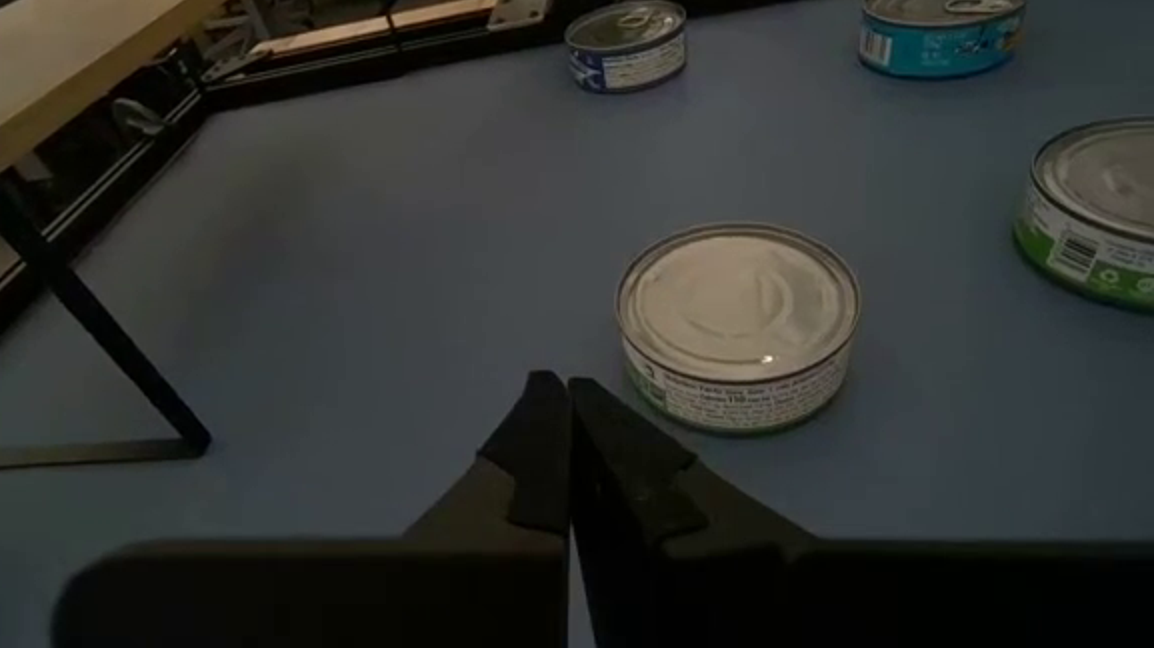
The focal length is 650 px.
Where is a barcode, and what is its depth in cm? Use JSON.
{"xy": [877, 43], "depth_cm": 38.6}
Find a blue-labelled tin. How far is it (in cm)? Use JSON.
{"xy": [943, 19], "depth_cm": 36.3}
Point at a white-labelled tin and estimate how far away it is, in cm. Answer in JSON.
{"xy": [739, 295], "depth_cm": 23.7}
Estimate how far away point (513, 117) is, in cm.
46.1
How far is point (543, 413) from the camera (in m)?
0.089
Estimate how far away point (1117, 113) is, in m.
0.317
